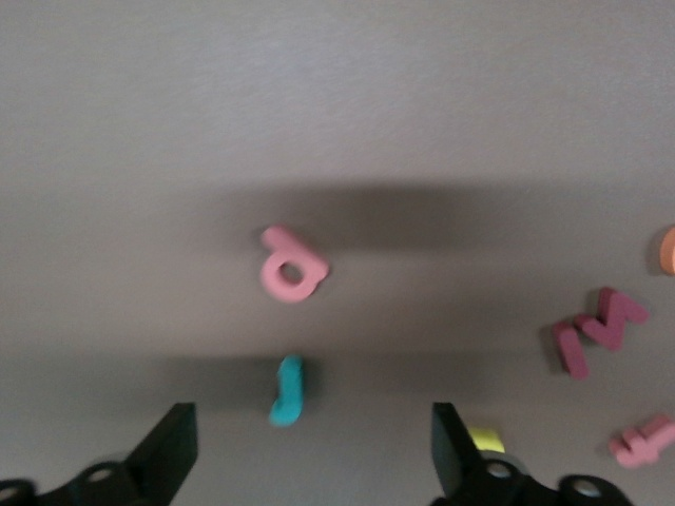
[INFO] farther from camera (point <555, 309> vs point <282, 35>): point <555, 309>
